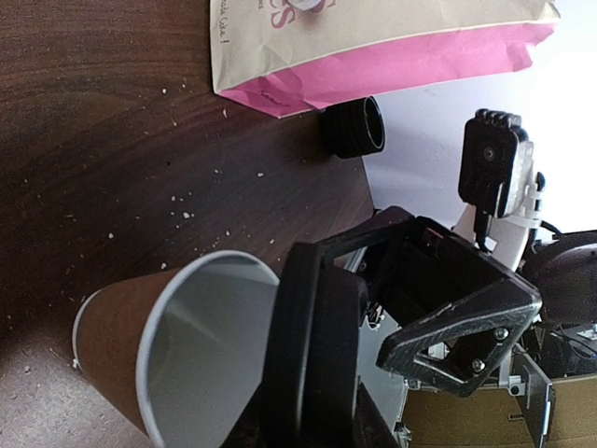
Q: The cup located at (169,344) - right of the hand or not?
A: Nope
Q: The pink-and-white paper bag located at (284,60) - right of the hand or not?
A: Nope
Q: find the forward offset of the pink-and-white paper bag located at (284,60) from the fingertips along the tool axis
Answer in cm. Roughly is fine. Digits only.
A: 18
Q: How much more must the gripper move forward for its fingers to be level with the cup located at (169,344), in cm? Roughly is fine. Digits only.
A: 6
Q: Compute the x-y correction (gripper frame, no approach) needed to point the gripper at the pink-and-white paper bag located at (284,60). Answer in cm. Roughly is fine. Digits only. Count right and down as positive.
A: (-2, -12)
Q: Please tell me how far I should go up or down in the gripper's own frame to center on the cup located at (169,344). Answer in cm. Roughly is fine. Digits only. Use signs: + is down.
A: 5
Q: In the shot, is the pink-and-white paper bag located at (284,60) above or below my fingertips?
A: Above
